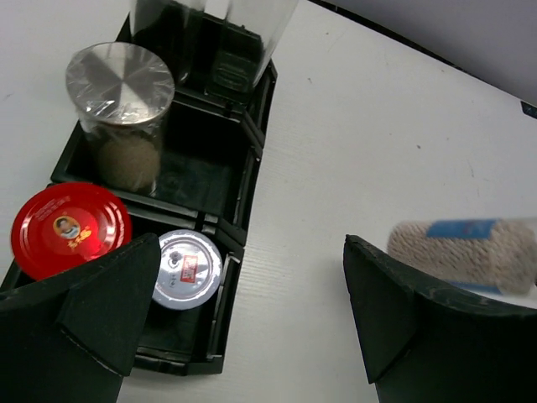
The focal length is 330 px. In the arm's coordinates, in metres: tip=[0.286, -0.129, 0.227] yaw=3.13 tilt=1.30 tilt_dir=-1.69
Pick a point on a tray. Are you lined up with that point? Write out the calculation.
Tray: pixel (252, 159)
Where the gripper would land if lowered vertically: (199, 282)
Gap right in the picture ~ 0.057 m
Gap up in the picture ~ 0.147 m
Picture right, in the arm's axes = (cos(yaw), sin(yaw)) = (cos(3.13), sin(3.13)) = (-1.000, 0.012)
Picture up, in the arm's axes = (-sin(yaw), cos(yaw)) = (-0.012, -1.000)
Move = gap right * picture right + gap up * picture up = 0.057 * (-1.000, 0.012) + 0.147 * (-0.012, -1.000) = (-0.059, -0.146) m
Target = tip + move = (0.286, -0.129) + (-0.059, -0.146) = (0.227, -0.275) m
Distance to move = sqrt((-0.059)**2 + (-0.146)**2) = 0.157 m
Lined up (within 0.02 m)? 0.157 >= 0.02, so no
